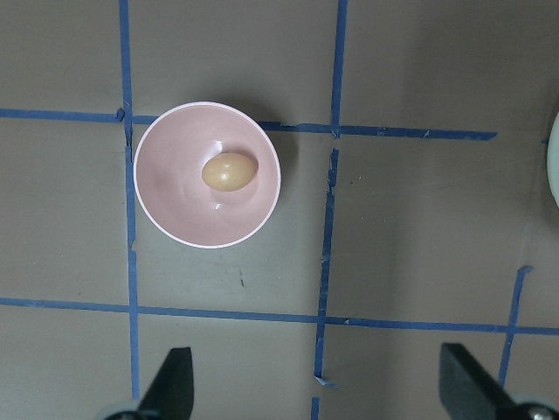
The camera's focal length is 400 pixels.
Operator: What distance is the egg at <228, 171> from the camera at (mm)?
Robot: about 437 millimeters
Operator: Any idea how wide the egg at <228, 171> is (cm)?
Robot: about 6 centimeters
